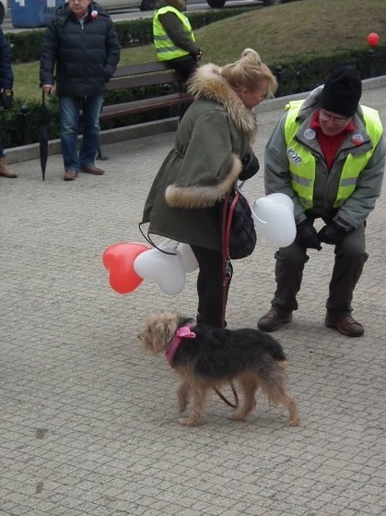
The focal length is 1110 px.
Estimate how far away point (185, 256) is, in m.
6.29
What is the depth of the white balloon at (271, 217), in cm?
631.6
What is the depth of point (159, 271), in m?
6.25
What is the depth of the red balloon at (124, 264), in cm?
635.2
